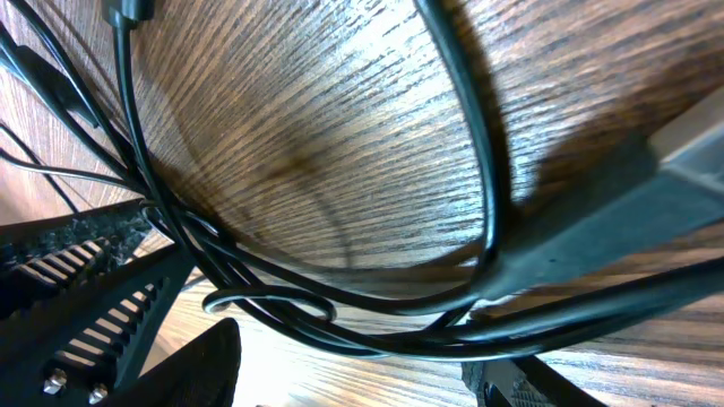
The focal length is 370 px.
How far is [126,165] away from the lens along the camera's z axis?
154 millimetres

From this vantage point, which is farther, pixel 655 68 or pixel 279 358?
pixel 279 358

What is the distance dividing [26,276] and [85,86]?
0.089 metres

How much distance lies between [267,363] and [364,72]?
0.254m

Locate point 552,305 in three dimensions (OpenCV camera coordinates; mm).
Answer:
(37, 20, 69)

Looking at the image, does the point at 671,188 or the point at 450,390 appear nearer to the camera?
the point at 671,188

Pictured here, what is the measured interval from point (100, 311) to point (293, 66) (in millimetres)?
116

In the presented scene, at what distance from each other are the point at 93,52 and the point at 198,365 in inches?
4.24

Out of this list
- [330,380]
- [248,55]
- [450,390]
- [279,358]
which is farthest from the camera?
[279,358]

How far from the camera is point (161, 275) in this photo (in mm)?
147

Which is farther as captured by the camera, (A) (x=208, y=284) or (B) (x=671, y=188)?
(A) (x=208, y=284)

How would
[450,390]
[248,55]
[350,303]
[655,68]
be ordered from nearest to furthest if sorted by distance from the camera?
1. [655,68]
2. [248,55]
3. [350,303]
4. [450,390]

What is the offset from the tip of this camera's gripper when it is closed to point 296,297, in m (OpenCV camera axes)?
(-0.019, -0.005, 0.020)

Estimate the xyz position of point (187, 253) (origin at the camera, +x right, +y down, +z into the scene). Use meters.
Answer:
(-0.070, 0.021, 0.150)

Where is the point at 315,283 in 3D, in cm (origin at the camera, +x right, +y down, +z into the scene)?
(-1.4, 2.6, 12.0)

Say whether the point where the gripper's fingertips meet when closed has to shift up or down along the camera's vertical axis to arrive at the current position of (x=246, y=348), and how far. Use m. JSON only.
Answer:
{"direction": "down", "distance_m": 0.076}

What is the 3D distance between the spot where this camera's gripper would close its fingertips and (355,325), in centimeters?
4.4

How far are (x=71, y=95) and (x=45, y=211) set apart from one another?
37.2cm

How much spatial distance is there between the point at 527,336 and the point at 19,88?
24.9 cm

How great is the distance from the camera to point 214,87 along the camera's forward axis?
0.094 m

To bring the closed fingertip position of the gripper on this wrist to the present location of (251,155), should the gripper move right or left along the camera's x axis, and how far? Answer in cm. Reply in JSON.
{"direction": "left", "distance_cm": 3.0}

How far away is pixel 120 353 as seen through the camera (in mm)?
148

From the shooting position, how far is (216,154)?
11.5cm

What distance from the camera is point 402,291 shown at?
0.106 m

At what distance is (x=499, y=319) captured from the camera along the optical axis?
78mm

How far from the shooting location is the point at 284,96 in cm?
8.2

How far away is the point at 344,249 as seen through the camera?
10.9 centimetres
